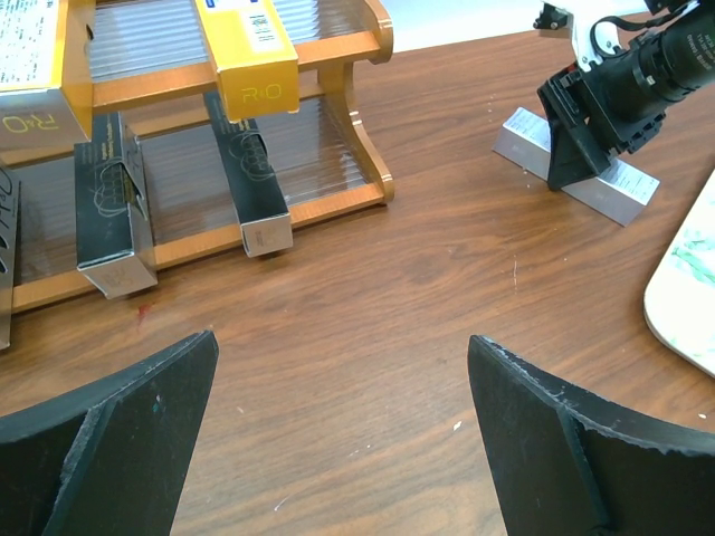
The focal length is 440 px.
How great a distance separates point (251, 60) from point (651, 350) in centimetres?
40.7

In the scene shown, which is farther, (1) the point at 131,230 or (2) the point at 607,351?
(2) the point at 607,351

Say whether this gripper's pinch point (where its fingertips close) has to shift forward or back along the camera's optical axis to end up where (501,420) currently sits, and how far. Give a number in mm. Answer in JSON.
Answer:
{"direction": "back", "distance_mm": 35}

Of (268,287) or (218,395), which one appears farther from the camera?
(268,287)

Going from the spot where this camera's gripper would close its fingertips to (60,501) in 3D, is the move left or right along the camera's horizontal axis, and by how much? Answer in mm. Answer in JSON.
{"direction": "left", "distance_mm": 43}

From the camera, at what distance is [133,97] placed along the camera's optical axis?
29.0cm

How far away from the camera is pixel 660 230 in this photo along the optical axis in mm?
466

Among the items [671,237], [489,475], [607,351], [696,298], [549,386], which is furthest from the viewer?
[671,237]

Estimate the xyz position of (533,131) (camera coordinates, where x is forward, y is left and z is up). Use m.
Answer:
(0.476, -0.186, 0.155)

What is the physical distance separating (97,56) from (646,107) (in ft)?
1.447

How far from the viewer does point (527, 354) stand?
0.384 meters

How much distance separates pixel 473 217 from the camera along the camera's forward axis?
45.8 cm

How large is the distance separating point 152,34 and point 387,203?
25.2cm

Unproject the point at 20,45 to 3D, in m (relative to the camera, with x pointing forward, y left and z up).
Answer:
(0.244, 0.194, 0.128)

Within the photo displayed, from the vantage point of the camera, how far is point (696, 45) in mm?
318

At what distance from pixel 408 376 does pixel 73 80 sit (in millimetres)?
310

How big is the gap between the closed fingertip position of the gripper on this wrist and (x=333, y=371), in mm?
225

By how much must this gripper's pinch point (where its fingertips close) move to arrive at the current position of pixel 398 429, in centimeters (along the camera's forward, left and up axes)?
(19.6, -3.5, -10.1)

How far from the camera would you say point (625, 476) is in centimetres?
6.0

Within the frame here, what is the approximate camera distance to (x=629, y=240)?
0.456 m

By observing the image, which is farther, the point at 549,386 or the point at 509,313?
the point at 509,313

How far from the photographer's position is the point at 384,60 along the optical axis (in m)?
0.349

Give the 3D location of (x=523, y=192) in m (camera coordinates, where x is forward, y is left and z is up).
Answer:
(0.480, -0.176, 0.087)

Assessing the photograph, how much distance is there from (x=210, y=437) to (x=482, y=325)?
246 mm

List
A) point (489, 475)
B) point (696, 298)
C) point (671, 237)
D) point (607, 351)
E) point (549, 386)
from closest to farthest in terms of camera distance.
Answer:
1. point (549, 386)
2. point (489, 475)
3. point (607, 351)
4. point (696, 298)
5. point (671, 237)

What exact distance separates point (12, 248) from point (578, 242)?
20.94 inches

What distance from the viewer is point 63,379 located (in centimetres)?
34.6
